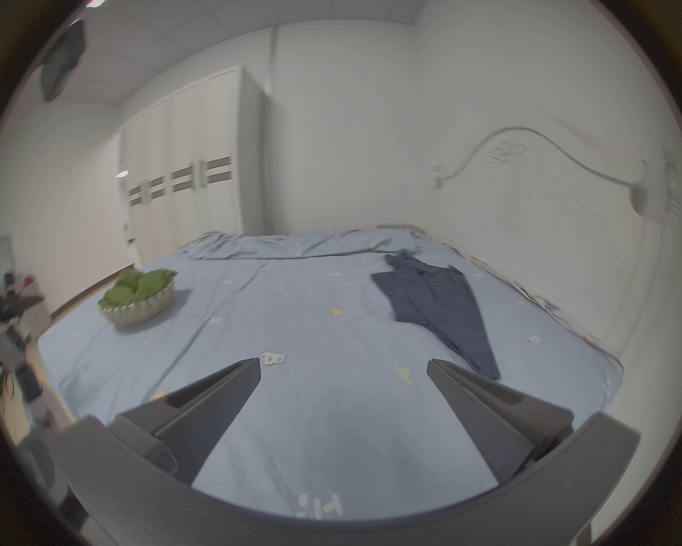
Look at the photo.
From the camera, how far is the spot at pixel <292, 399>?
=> about 239 millimeters
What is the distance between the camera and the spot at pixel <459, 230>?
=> about 968 millimeters
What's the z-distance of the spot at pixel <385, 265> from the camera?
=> about 786 millimeters
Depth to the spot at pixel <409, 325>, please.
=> about 405 millimeters
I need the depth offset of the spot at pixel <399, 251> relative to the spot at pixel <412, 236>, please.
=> about -231 millimeters
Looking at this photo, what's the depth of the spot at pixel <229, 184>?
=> about 1254 millimeters
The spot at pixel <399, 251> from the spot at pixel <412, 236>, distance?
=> about 315 millimeters
